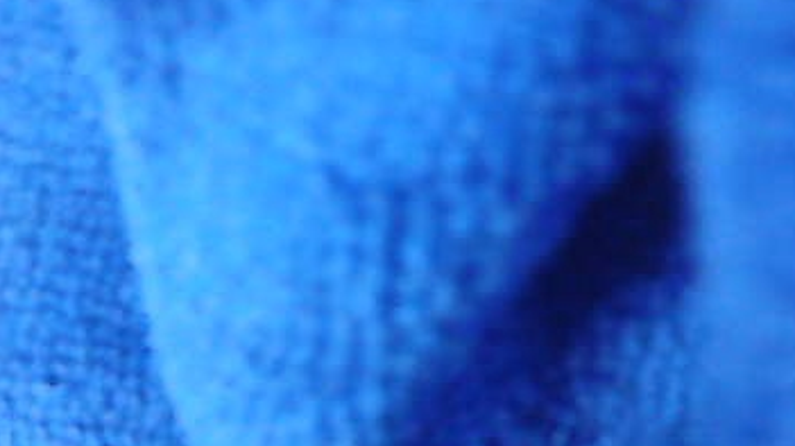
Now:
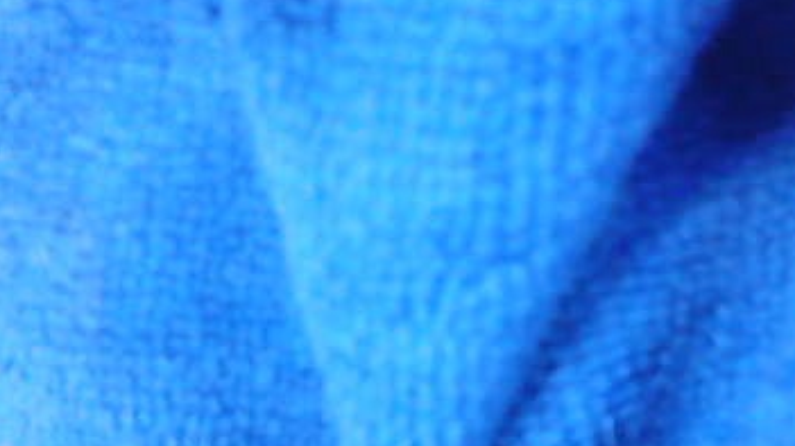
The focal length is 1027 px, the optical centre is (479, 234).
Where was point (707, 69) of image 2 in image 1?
moved
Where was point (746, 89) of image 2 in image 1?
moved
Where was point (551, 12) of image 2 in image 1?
moved
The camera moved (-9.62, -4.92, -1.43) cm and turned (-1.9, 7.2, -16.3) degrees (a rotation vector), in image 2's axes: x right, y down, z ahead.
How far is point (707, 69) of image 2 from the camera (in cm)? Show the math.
Same point in image 1: it moved, so can't triangulate
Depth by eye: about 8.3 cm
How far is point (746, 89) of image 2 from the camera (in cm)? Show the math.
Same point in image 1: it moved, so can't triangulate
Depth by eye: about 8.4 cm
